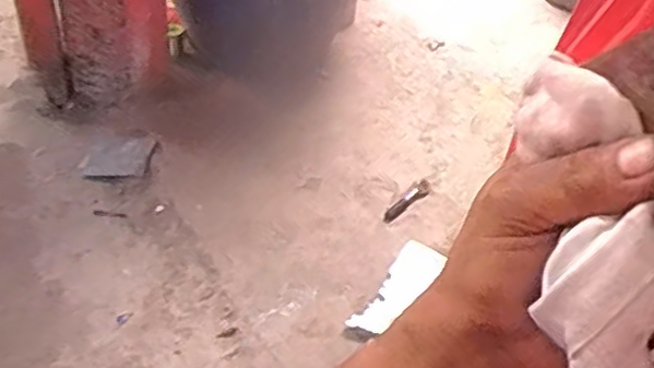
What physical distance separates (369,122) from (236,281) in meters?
0.59

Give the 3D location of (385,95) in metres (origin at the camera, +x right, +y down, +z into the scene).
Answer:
(0.153, -0.229, 1.791)

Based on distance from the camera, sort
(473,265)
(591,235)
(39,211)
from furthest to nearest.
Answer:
1. (39,211)
2. (473,265)
3. (591,235)

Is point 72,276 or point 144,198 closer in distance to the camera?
point 72,276

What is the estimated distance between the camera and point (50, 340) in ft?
3.87

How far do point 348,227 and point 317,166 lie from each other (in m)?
0.18

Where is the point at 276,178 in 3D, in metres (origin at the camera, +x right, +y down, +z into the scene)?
(-0.109, -0.012, 1.501)

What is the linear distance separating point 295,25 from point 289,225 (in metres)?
0.66

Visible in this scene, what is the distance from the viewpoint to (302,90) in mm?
1786

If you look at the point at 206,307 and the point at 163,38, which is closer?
the point at 206,307

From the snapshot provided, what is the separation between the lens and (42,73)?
1602mm

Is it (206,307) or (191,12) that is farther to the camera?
(191,12)

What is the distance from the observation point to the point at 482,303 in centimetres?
27.9

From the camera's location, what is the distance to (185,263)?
4.340 ft

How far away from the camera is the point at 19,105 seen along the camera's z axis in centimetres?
159.3

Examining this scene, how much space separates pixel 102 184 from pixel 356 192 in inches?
21.16

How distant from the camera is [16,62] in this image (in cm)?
166.3

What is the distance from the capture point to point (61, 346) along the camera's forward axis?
1.18m

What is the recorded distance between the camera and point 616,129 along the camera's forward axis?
251mm

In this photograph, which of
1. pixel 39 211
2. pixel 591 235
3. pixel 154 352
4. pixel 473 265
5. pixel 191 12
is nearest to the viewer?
pixel 591 235

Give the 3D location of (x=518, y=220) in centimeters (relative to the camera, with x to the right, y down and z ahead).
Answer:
(7.3, 1.4, 26.5)

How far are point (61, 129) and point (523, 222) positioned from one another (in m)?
1.47

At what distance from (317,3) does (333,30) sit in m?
0.10
